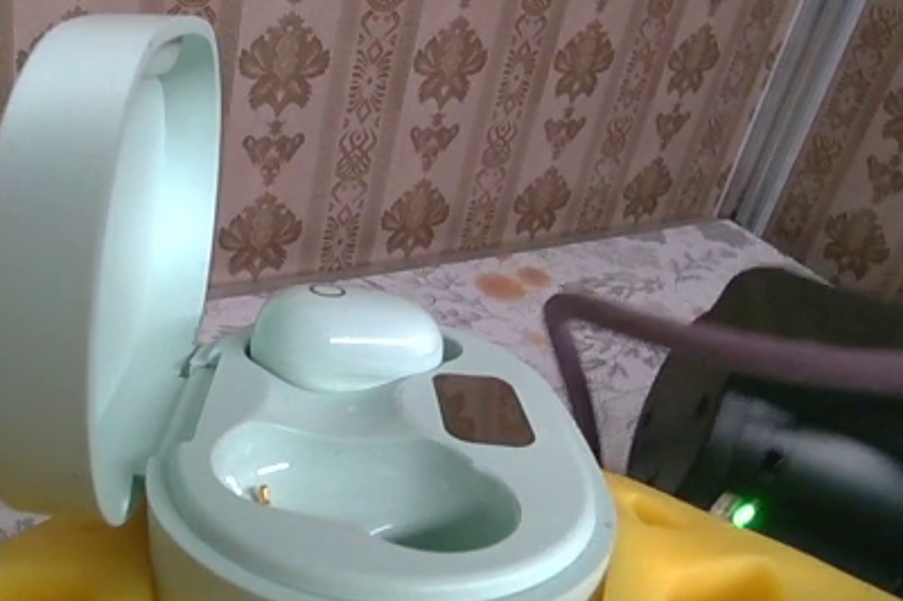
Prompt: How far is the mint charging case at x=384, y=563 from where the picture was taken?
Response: 59mm

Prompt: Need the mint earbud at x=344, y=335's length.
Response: 20mm

